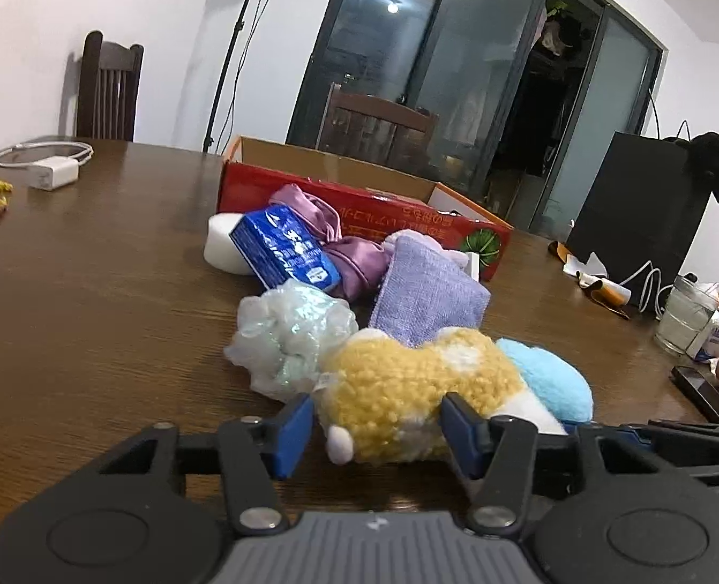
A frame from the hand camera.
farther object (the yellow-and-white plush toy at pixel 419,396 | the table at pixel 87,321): the table
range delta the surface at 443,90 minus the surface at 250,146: 60.7in
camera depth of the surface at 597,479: 2.5in
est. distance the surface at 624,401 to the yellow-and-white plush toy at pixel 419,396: 10.5in
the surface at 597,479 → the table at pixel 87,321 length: 9.9in
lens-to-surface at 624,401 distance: 11.5in
